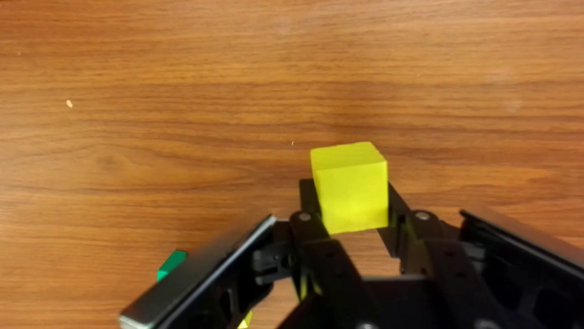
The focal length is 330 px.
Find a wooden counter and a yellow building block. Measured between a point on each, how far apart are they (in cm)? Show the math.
Wooden counter: pixel (182, 68), depth ≈ 23.4 cm
Yellow building block: pixel (351, 187), depth ≈ 14.2 cm
Offset across the image ≈ 12.7 cm
Depth offset = 23.4 - 14.2 = 9.2 cm
Distance = √(offset across the image² + depth offset²) = √(12.7² + 9.2²) = 15.7 cm
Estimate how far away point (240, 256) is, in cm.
10.3
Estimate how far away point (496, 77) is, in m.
0.210
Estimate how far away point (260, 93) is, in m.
0.232
